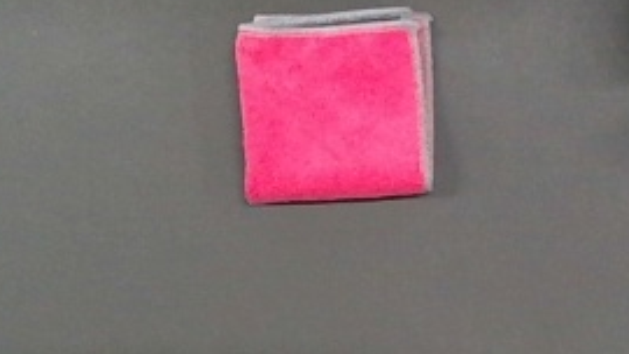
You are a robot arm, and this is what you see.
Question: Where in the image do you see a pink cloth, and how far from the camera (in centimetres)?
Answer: [338, 105], 58.2 centimeters

